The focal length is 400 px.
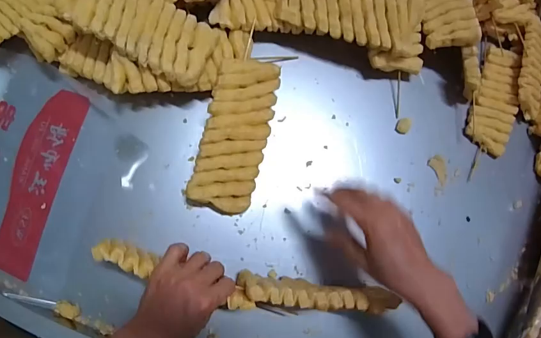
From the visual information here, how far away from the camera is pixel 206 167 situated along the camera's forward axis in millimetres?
425

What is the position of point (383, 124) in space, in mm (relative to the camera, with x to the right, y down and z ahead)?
(148, -57, 494)

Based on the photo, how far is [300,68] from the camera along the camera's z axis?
489 millimetres

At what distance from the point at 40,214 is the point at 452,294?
1.516 feet

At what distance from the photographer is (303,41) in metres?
0.496

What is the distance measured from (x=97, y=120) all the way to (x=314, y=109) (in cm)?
26.9

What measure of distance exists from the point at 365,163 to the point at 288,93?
0.129 m

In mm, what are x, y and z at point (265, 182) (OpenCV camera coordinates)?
(-5, 15, 463)

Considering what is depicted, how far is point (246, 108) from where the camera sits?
43.3cm

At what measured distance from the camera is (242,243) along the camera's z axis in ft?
1.472

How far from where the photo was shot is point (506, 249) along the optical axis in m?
0.486

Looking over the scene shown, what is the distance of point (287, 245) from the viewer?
0.455 meters

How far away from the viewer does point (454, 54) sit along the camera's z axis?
526 millimetres

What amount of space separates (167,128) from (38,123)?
17.6 cm

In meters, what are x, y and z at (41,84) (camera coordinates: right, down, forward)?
(-0.299, -0.112, 0.448)

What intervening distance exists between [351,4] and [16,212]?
1.591 ft

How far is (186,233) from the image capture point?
0.441m

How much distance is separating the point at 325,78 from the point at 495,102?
25.7 centimetres
